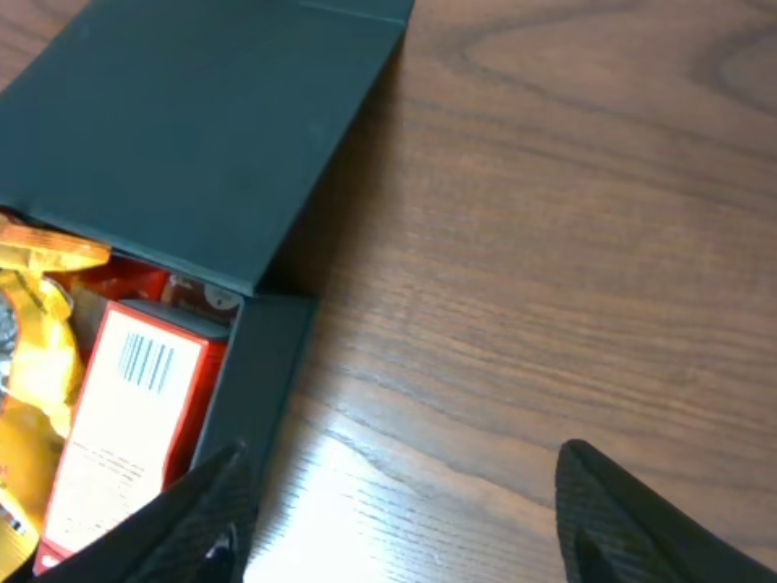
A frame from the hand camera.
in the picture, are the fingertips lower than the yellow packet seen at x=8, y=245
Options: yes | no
yes
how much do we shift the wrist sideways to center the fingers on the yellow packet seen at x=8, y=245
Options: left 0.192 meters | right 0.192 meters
left 0.192 meters
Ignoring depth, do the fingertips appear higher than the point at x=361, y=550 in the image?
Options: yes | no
yes
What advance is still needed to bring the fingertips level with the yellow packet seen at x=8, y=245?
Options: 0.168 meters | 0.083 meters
0.168 meters
